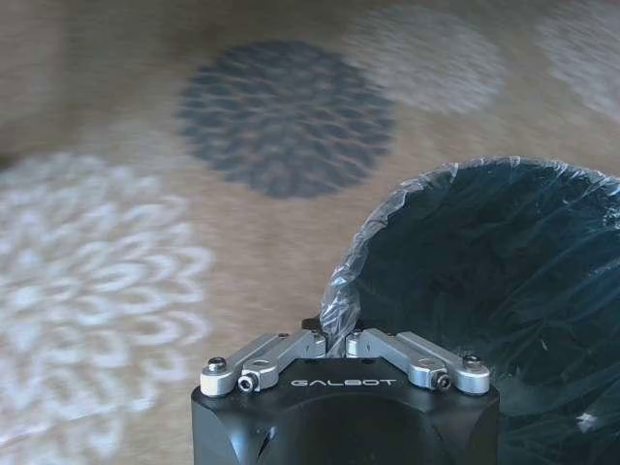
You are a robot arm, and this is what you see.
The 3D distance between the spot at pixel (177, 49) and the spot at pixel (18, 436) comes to 64 centimetres.
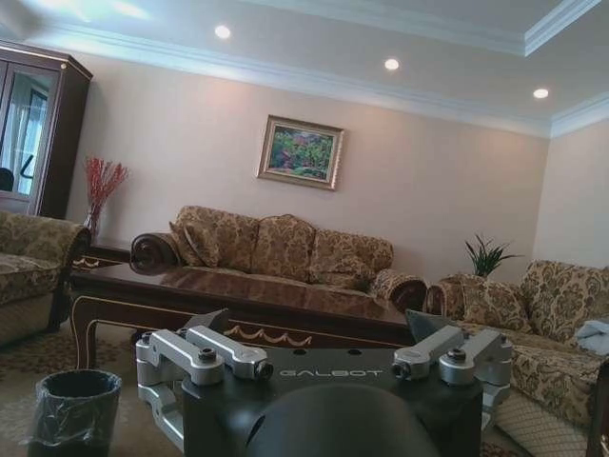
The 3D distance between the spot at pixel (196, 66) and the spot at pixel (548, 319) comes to 371 centimetres.
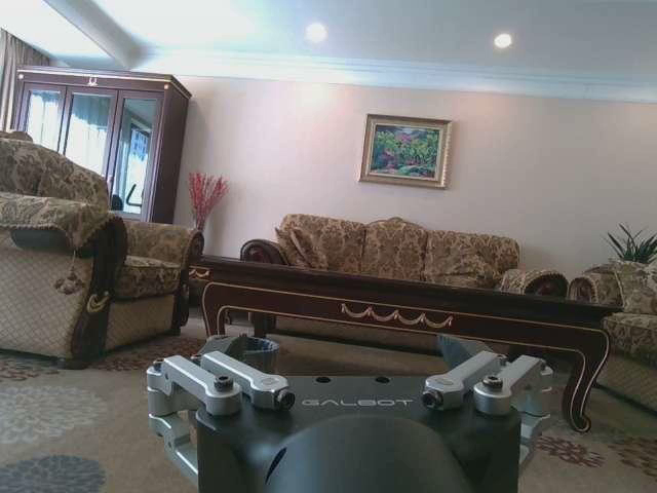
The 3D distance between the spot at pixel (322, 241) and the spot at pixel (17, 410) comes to 249 centimetres.
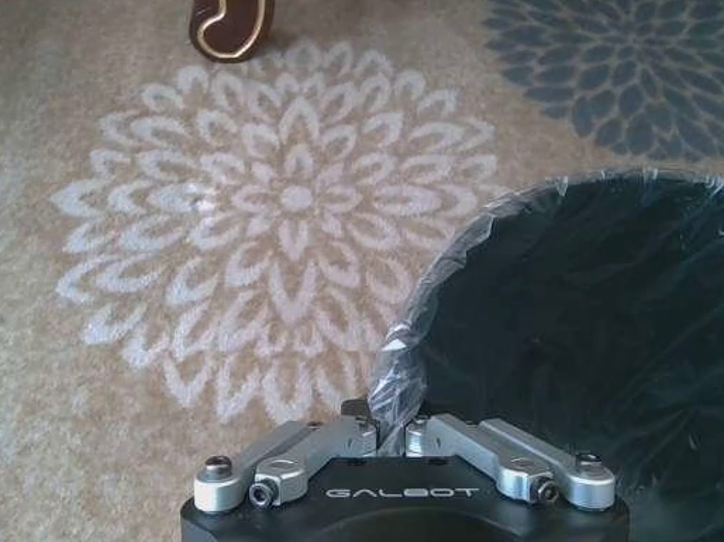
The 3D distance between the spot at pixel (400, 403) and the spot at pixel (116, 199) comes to 45 centimetres.
